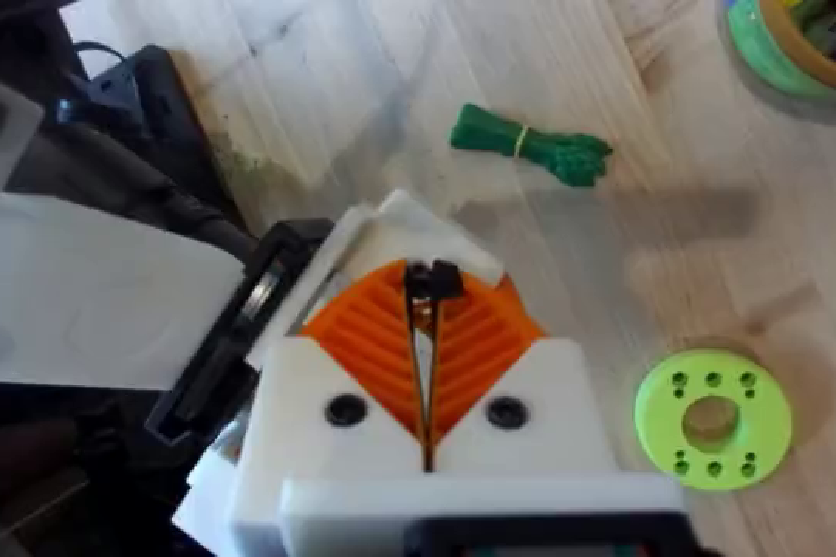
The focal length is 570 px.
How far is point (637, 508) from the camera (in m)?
0.099
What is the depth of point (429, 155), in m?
0.398
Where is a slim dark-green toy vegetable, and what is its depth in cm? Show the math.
Position in the image: (527, 143)
Opposite edges: (452, 127), (605, 166)
Size in pixels = √((605 − 452)² + (166 − 127)²) = 158 px
Real size ≈ 10.0 cm
Distance from the camera = focal length × real size ÷ size in pixels = 570 × 10.0 ÷ 158 = 36.1 cm
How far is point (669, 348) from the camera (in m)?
0.375
